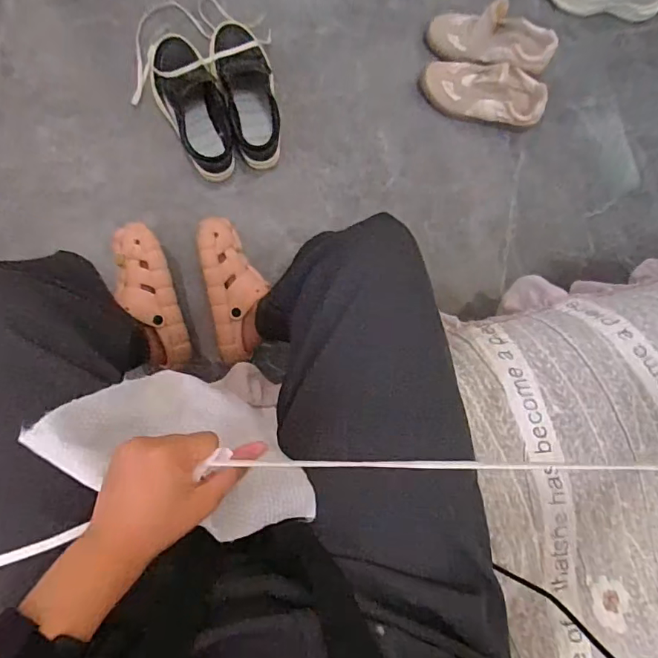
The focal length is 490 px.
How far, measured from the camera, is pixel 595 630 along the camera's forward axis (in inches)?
19.18

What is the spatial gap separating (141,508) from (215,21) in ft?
2.921

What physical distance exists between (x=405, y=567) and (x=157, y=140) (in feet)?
2.674

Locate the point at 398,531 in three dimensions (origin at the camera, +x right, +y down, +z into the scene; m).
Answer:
(0.055, 0.160, 0.389)

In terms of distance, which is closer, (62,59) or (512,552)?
(512,552)

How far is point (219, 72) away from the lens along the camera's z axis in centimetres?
85.3

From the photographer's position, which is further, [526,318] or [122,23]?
[122,23]

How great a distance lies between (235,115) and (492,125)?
18.69 inches

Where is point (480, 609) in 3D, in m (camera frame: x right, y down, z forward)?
(0.115, 0.214, 0.376)

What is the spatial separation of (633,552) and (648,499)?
0.186ft

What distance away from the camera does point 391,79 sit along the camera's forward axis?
35.39 inches

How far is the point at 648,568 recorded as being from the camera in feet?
1.636

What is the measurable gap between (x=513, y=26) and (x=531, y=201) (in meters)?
0.301

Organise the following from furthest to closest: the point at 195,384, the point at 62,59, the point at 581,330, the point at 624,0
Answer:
1. the point at 624,0
2. the point at 62,59
3. the point at 581,330
4. the point at 195,384

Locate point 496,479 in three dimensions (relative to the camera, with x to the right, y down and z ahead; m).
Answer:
(0.161, 0.144, 0.475)

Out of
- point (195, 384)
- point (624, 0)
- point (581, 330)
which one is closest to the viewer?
point (195, 384)

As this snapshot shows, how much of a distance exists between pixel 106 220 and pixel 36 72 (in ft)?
0.865

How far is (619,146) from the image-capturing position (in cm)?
95.0

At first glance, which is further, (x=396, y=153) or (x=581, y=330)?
(x=396, y=153)

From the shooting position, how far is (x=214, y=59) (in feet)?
2.839

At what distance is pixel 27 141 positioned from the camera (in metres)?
0.838

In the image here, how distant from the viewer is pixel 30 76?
82.8cm

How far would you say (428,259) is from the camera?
0.917 meters
